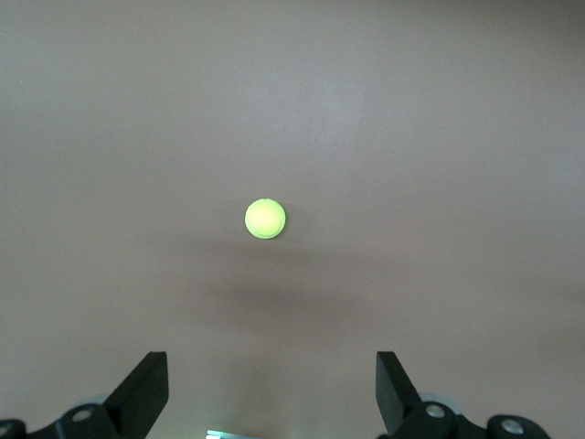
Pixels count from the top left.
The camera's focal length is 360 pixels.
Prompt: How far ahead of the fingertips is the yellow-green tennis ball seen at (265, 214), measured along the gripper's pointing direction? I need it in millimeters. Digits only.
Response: 402

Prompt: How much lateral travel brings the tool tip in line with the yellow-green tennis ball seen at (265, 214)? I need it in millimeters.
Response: left by 38

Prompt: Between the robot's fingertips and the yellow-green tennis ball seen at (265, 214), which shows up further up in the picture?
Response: the yellow-green tennis ball seen at (265, 214)

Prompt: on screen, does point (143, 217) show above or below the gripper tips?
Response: above

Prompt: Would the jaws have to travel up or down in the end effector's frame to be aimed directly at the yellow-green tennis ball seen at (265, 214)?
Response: up

